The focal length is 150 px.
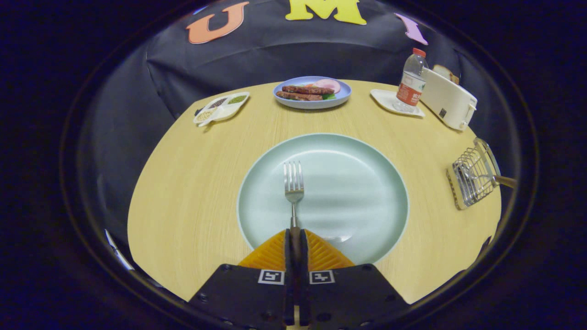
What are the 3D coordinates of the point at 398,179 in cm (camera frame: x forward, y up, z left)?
(16.2, -1.7, -13.3)

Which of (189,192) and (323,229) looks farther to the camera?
(189,192)

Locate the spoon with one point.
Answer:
(500, 180)

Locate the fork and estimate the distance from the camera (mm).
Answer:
(293,185), 193 mm

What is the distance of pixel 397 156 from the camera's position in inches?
8.53

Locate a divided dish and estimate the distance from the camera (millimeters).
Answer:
(222,107), 350 millimeters

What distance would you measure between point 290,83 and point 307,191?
1.312 ft

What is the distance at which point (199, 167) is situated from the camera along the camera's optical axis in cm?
24.0

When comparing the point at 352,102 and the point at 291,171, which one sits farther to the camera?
the point at 352,102

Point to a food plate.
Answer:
[312, 94]

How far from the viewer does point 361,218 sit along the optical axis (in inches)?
6.25

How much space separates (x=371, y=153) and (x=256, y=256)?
0.658ft

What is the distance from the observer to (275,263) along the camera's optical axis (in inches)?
3.12

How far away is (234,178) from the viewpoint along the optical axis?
0.718 feet

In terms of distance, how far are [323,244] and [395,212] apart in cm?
11.1

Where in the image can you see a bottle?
(412, 83)

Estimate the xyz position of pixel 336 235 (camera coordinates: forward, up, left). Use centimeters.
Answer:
(15.0, -8.8, -4.4)

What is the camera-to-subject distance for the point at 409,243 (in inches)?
5.00

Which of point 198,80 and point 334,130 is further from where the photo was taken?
point 198,80

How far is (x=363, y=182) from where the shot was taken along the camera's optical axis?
0.613 ft

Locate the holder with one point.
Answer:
(470, 181)

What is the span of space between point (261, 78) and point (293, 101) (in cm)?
40.3

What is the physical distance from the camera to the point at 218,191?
205 mm
